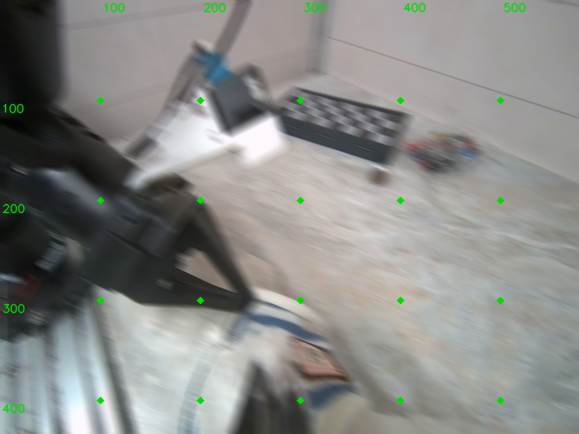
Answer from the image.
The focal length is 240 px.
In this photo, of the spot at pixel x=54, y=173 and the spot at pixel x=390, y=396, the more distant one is the spot at pixel x=390, y=396.
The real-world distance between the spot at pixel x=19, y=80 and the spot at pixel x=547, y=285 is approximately 49.9 cm.
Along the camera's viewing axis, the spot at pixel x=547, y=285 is 32.7 cm out.
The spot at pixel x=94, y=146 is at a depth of 13.1 cm.
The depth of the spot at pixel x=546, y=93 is 48.4 cm.
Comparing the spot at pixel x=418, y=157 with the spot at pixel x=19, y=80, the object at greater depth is the spot at pixel x=418, y=157.
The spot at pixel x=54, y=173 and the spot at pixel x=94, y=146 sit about 2.5 cm from each other.
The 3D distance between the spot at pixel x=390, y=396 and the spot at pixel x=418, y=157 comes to 37.7 cm.
